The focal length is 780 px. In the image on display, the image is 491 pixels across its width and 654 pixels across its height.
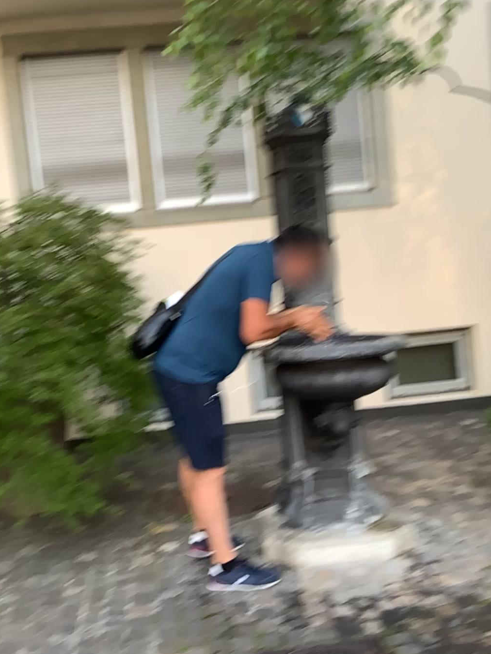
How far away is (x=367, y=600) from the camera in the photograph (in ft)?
10.3

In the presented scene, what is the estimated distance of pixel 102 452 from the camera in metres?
4.22

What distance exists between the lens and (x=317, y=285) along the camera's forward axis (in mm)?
3619

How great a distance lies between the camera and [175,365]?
3.23 meters

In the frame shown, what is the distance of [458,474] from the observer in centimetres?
457

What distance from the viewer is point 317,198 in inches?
145

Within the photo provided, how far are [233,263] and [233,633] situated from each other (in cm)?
145

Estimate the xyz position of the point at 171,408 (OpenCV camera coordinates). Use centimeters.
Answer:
(-32, 35, 331)

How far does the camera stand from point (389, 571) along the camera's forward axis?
339 cm

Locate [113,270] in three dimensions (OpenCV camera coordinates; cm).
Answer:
(-74, -31, 432)

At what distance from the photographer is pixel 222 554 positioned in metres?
3.38

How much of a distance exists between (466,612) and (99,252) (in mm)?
2630

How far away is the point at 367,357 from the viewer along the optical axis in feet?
10.6

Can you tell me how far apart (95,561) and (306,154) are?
2.21m

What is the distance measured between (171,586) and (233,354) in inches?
42.4

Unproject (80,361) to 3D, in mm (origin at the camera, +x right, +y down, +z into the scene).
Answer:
(-882, 185, 4124)

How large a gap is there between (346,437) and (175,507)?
4.39ft
